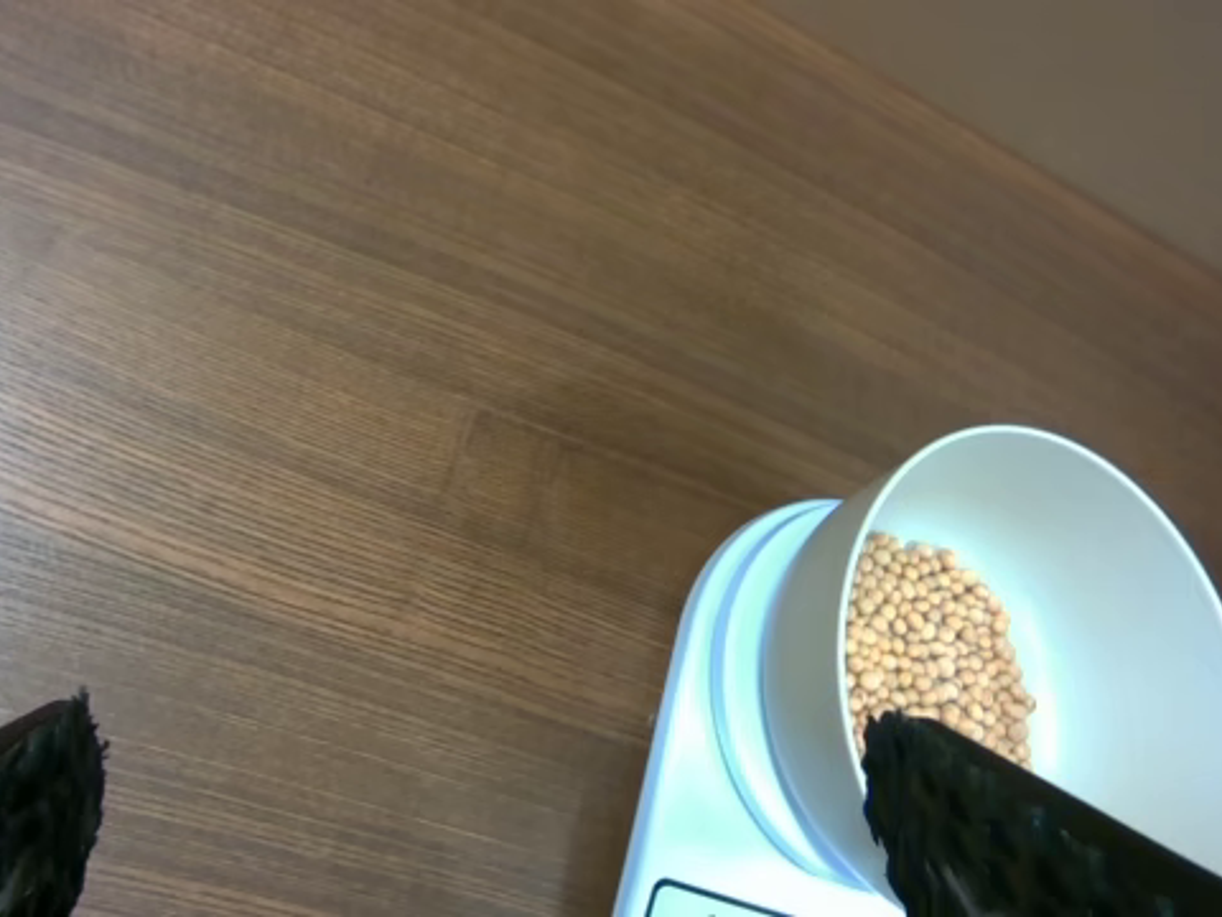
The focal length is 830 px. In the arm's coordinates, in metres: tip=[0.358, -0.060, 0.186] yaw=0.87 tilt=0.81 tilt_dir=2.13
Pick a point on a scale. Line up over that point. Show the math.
Scale: pixel (724, 854)
Where the gripper would land: (316, 732)
Gap right in the image ≈ 0.140 m
Gap up in the image ≈ -0.040 m
Image right, in the arm's axes = (cos(yaw), sin(yaw)) = (cos(0.87), sin(0.87)) = (0.645, 0.764)
Image up, in the arm's axes = (-sin(yaw), cos(yaw)) = (-0.764, 0.645)
Move = gap right * image right + gap up * image up = 0.140 * (0.645, 0.764) + (-0.040) * (-0.764, 0.645) = (0.121, 0.081) m
Target = tip + move = (0.358, -0.060) + (0.121, 0.081) = (0.479, 0.021) m
Length of the move = sqrt(0.121^2 + 0.081^2) = 0.146 m
Lined up already (within 0.02 m)? 0.146 >= 0.02, so no
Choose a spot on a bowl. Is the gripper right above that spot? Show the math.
Bowl: pixel (1006, 495)
Where the gripper would land: (316, 732)
Gap right in the image ≈ 0.231 m
Gap up in the image ≈ 0.083 m
Image right, in the arm's axes = (cos(yaw), sin(yaw)) = (cos(0.87), sin(0.87)) = (0.645, 0.764)
Image up, in the arm's axes = (-sin(yaw), cos(yaw)) = (-0.764, 0.645)
Move = gap right * image right + gap up * image up = 0.231 * (0.645, 0.764) + 0.083 * (-0.764, 0.645) = (0.086, 0.230) m
Target = tip + move = (0.358, -0.060) + (0.086, 0.230) = (0.444, 0.170) m
Length of the move = sqrt(0.086^2 + 0.230^2) = 0.246 m
Lined up (within 0.02 m)? 0.246 >= 0.02, so no
